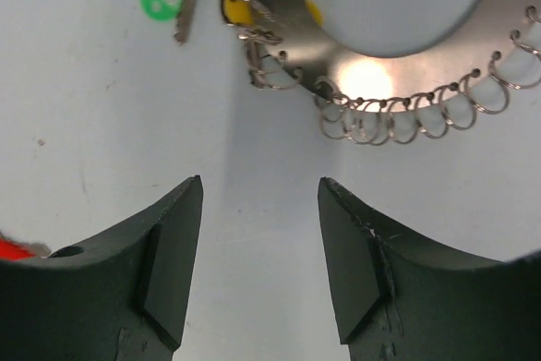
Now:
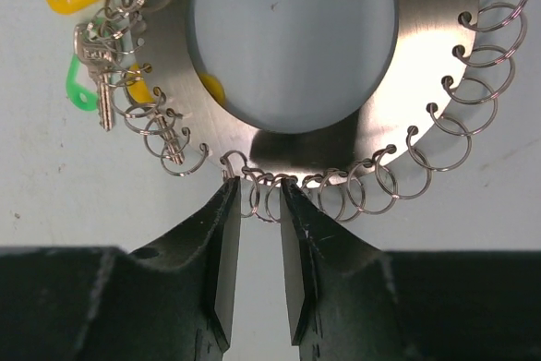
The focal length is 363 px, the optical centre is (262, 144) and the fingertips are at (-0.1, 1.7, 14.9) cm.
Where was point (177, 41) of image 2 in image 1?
out of view
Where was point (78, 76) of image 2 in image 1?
out of view
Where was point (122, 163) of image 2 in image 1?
[189, 82]
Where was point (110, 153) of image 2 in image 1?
[177, 70]
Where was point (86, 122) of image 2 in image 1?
[153, 34]
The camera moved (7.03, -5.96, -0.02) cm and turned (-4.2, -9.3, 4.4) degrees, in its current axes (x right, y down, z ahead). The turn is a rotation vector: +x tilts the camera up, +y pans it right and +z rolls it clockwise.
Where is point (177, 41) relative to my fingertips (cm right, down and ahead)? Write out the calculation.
In image 1: out of view, so can't triangulate
Estimated depth ≈ 16.1 cm
Right of the camera = (x - centre x) * depth / focal length = (177 - 262) * 16.1 / 363 = -3.8 cm
Down from the camera = (y - centre y) * depth / focal length = (41 - 144) * 16.1 / 363 = -4.6 cm
From the fingertips = (right, down, depth) - fingertips = (-3.8, -4.6, 16.1) - (-0.1, 1.7, 14.9) = (-3.7, -6.3, 1.2) cm
Would the fingertips close on that exact spot? no
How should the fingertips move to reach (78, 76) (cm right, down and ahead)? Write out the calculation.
In image 1: out of view, so can't triangulate
Estimated depth ≈ 18.9 cm
Right of the camera = (x - centre x) * depth / focal length = (78 - 262) * 18.9 / 363 = -9.6 cm
Down from the camera = (y - centre y) * depth / focal length = (76 - 144) * 18.9 / 363 = -3.5 cm
From the fingertips = (right, down, depth) - fingertips = (-9.6, -3.5, 18.9) - (-0.1, 1.7, 14.9) = (-9.5, -5.2, 4.0) cm
Would the fingertips close on that exact spot? no
